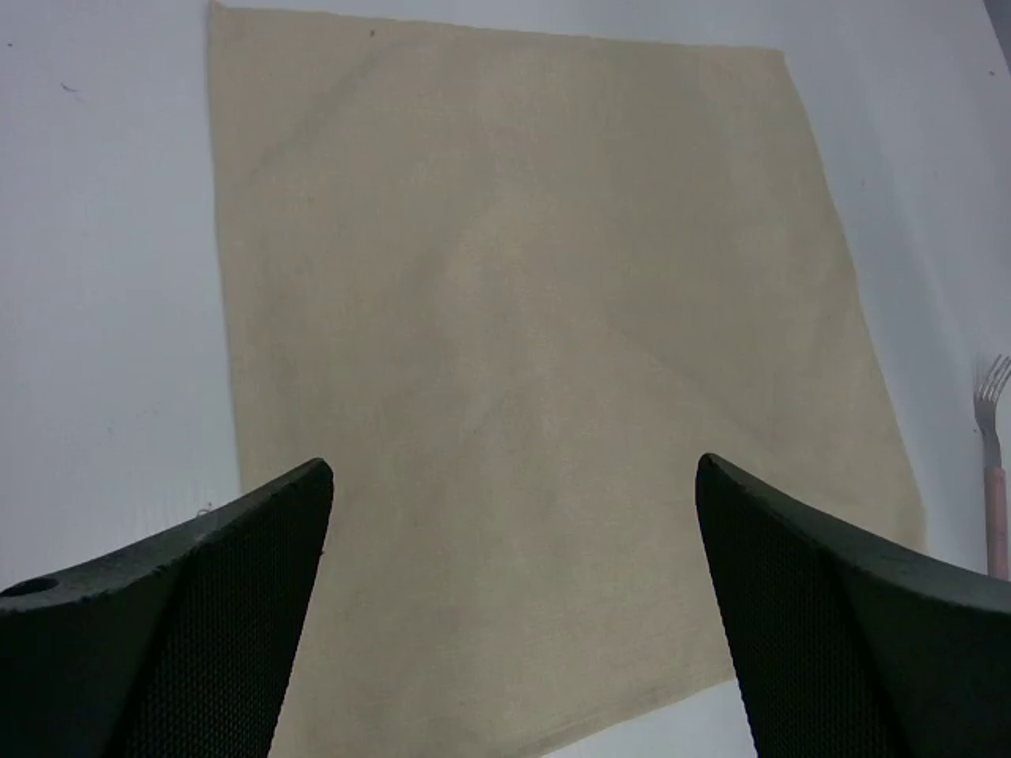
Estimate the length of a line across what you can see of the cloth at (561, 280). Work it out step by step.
True size ≈ 48.7 cm
Endpoints: (538, 35), (603, 727)
Size in pixels = √((603 - 538)² + (727 - 35)²) = 695 px
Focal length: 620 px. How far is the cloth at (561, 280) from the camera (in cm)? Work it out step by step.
Depth = focal length × true size / size in pixels = 620 × 48.7 / 695 = 43.4 cm
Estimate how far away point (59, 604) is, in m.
0.06
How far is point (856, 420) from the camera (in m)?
0.49
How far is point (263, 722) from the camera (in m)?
0.11
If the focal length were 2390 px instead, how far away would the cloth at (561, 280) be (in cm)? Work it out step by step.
Depth = focal length × true size / size in pixels = 2390 × 48.7 / 695 = 167.5 cm
